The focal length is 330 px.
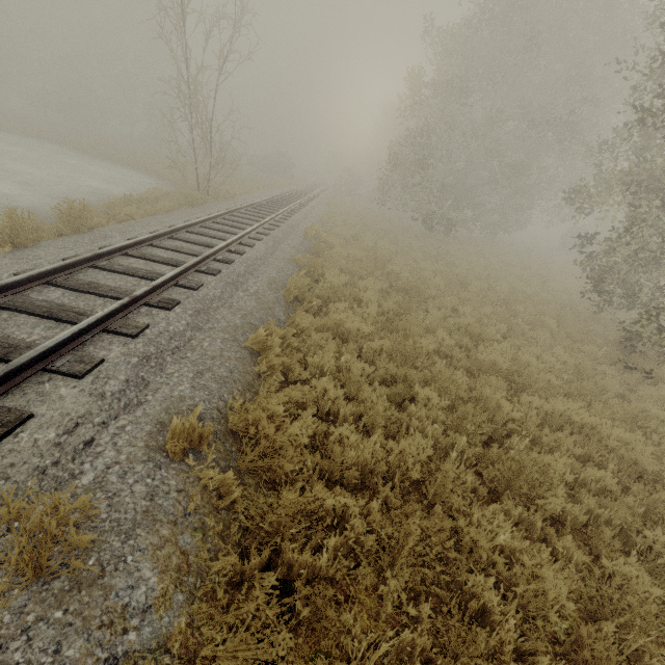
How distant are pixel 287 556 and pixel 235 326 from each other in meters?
3.75

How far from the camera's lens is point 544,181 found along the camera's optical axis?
24.4 m

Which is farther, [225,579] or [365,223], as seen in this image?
[365,223]

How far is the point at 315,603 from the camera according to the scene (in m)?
2.69

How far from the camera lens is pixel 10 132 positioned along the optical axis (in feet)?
90.0

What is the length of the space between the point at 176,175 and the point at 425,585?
2682cm

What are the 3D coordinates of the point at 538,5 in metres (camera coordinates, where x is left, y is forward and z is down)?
(-9.72, 15.67, -15.40)

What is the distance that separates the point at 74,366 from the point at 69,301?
1.87m

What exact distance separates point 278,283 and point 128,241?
337 centimetres

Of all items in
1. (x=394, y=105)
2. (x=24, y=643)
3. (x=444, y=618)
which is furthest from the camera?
(x=394, y=105)

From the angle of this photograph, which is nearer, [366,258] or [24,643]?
[24,643]

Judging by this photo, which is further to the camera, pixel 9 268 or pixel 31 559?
pixel 9 268

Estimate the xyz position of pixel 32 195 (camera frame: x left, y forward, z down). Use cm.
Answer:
(1119, 1241, -510)

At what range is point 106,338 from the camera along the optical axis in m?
4.42

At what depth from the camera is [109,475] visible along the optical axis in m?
2.93

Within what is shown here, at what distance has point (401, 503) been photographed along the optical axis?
3.99 meters

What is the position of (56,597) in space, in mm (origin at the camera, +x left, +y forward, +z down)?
(1770, 2133, 1703)

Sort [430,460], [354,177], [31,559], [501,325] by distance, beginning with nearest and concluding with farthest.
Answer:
[31,559]
[430,460]
[501,325]
[354,177]

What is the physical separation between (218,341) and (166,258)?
3.38 m

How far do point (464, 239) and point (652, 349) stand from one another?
670 inches

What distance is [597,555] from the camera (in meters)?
3.95

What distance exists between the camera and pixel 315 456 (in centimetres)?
402

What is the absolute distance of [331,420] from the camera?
502 centimetres
